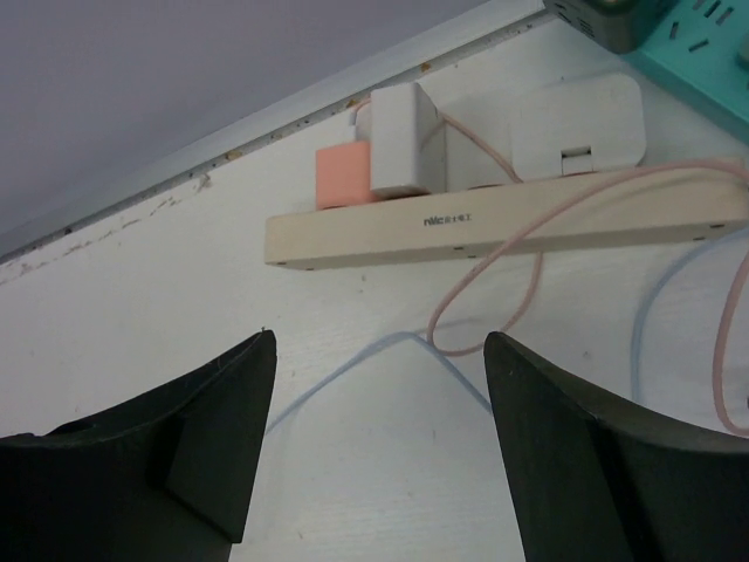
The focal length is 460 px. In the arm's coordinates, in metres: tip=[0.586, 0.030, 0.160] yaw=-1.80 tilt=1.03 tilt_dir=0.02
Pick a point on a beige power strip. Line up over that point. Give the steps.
Beige power strip: pixel (680, 205)
Going straight down, the gripper lands at: (473, 340)
Gap right in the image: about 0.103 m
Gap up in the image: about 0.059 m
Image right, in the arm's axes = (cos(yaw), sin(yaw)) = (cos(-1.80), sin(-1.80)) = (-0.227, -0.974)
Image up, in the arm's axes = (-sin(yaw), cos(yaw)) = (0.974, -0.227)
Move = gap right * image right + gap up * image up = 0.103 * (-0.227, -0.974) + 0.059 * (0.974, -0.227) = (0.034, -0.114) m
Goal = tip + move = (0.586, 0.030) + (0.034, -0.114) = (0.620, -0.084) m
Length of the move = sqrt(0.034^2 + (-0.114)^2) = 0.119 m
Already lined up (within 0.02 m)? 0.119 >= 0.02, so no
